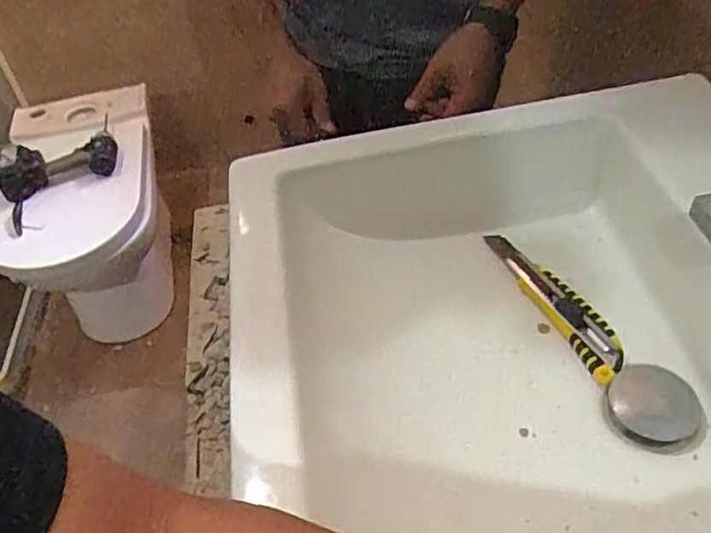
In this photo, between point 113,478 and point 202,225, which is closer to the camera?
point 113,478

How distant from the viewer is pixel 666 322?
0.53 metres

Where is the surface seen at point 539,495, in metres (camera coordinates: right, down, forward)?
(0.132, 0.164, 0.460)

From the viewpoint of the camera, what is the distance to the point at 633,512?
448 mm

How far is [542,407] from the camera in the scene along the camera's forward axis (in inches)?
19.95

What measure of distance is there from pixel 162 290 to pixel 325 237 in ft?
4.02

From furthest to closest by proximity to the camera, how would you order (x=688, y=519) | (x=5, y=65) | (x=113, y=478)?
(x=5, y=65)
(x=688, y=519)
(x=113, y=478)

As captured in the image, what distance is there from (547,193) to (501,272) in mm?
100

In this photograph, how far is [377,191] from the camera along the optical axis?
0.62 metres

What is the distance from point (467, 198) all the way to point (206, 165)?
144.5 centimetres

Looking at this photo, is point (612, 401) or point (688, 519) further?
point (612, 401)

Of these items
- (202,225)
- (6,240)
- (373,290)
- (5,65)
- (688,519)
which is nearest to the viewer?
(688,519)

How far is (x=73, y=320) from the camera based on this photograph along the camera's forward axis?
5.615 feet

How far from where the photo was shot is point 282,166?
604 mm

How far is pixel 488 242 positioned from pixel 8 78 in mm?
2049

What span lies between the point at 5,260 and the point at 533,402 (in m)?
1.34

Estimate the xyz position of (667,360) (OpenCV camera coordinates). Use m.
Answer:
(0.255, 0.076, 0.523)

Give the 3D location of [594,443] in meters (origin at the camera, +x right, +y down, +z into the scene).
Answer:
(0.182, 0.135, 0.489)

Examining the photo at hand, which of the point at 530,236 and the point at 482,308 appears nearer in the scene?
the point at 482,308

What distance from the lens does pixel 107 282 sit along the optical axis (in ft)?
5.64

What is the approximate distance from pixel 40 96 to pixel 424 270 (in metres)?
1.98

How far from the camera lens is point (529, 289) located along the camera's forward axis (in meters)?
0.59

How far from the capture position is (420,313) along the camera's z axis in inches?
22.38
